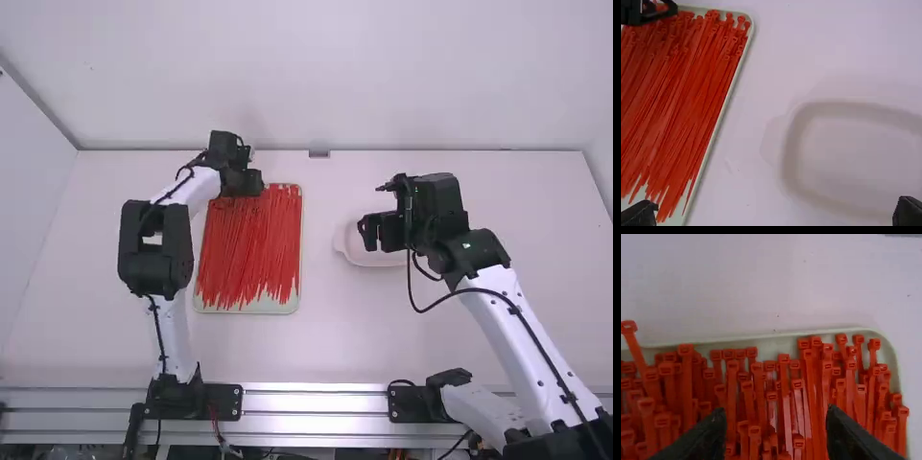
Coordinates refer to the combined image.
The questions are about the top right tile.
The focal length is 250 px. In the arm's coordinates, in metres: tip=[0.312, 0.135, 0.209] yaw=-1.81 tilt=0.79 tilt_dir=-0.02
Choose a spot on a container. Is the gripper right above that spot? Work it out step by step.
Container: at (791, 155)
Going straight down, the gripper lands at: (819, 205)
Offset right in the image ≈ -0.033 m
Offset up in the image ≈ 0.063 m
Image right, in the arm's axes = (cos(yaw), sin(yaw)) = (cos(-1.81), sin(-1.81)) = (-0.237, -0.972)
Image up, in the arm's axes = (-sin(yaw), cos(yaw)) = (0.972, -0.237)
Move = offset right × image right + offset up × image up = -0.033 × (-0.237, -0.972) + 0.063 × (0.972, -0.237) = (0.069, 0.017) m
Target = tip + move = (0.312, 0.135) + (0.069, 0.017) = (0.381, 0.152) m
Distance to move = √(0.069² + 0.017²) = 0.071 m
Lined up (within 0.02 m)? 0.071 ≥ 0.02, so no
